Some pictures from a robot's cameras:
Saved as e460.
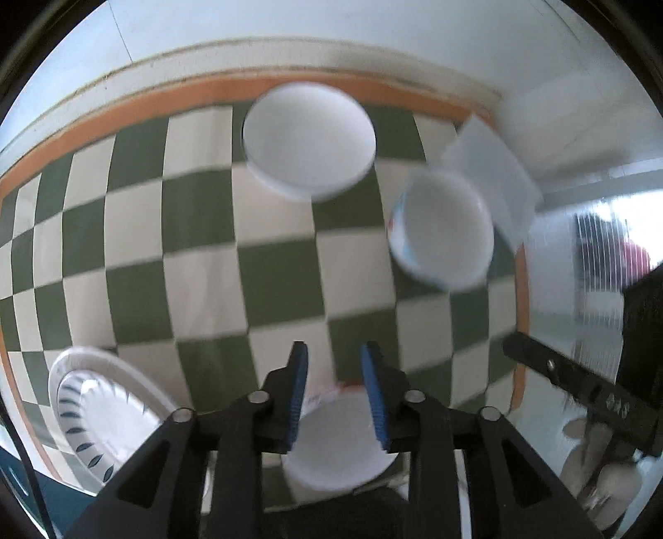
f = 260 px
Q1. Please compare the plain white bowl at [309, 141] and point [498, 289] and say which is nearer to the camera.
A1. The plain white bowl at [309, 141].

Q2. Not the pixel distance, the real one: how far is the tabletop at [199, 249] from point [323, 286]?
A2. 12.3 cm.

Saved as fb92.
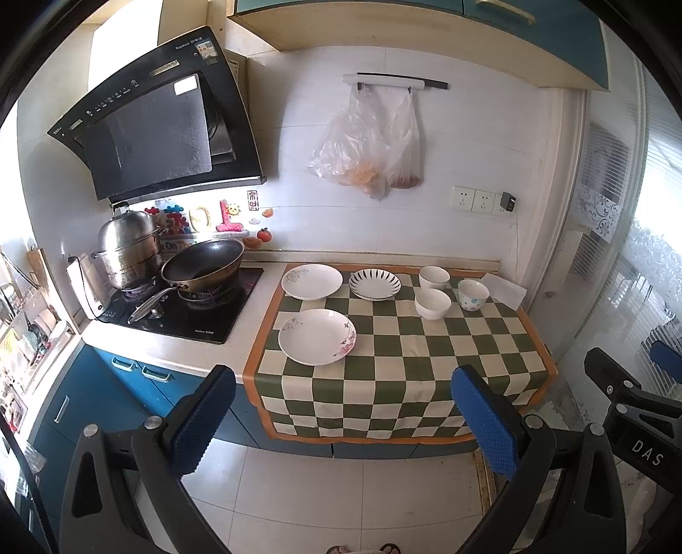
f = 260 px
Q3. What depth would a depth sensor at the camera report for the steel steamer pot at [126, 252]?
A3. 67.9 cm.

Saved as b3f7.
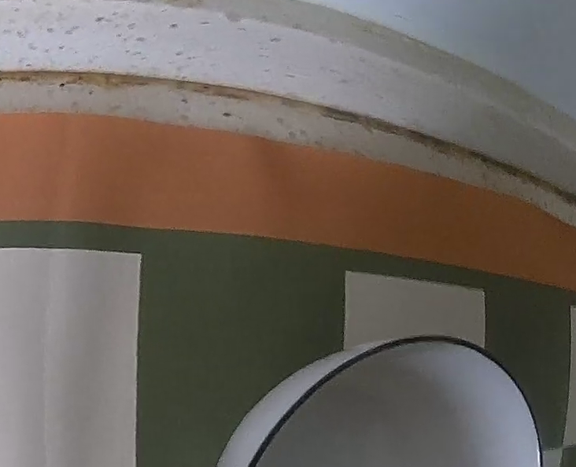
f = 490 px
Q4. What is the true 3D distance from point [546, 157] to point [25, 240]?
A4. 22.7 cm.

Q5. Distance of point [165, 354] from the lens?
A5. 13.9 cm.

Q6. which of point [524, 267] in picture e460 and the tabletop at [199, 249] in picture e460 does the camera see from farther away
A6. Point [524, 267] in picture e460.

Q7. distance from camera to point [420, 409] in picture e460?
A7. 6.7 cm.

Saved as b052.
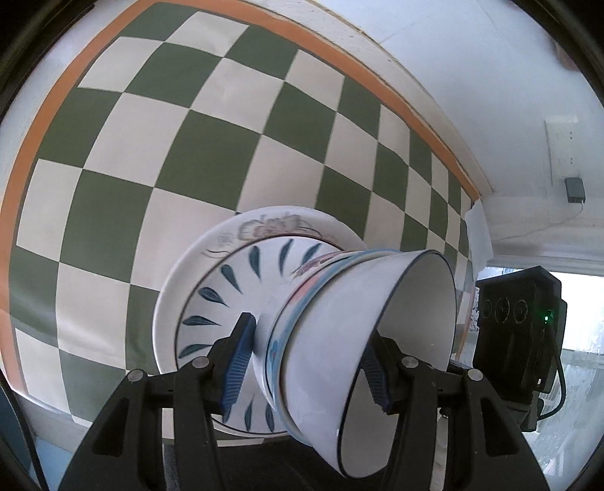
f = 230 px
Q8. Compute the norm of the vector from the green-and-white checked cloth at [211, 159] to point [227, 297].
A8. 11.7 cm.

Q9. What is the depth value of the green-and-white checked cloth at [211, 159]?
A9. 17.6 cm.

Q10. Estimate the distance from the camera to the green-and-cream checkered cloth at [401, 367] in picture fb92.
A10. 62.3 cm.

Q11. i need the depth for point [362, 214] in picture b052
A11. 26.7 cm.

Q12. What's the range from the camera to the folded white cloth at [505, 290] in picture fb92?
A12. 86.0 cm.

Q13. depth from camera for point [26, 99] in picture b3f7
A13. 13.7 cm.

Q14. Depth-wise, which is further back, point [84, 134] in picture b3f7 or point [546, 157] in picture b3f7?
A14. Point [546, 157] in picture b3f7.

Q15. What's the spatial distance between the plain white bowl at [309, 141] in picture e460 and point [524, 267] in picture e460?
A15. 37.6 cm.

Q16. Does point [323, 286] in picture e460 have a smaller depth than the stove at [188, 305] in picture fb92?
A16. Yep.

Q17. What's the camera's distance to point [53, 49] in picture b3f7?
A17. 13.9 cm.

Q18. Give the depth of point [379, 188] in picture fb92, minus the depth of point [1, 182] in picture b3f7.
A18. 66.2 cm.

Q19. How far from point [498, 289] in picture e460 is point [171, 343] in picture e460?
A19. 41.0 cm.

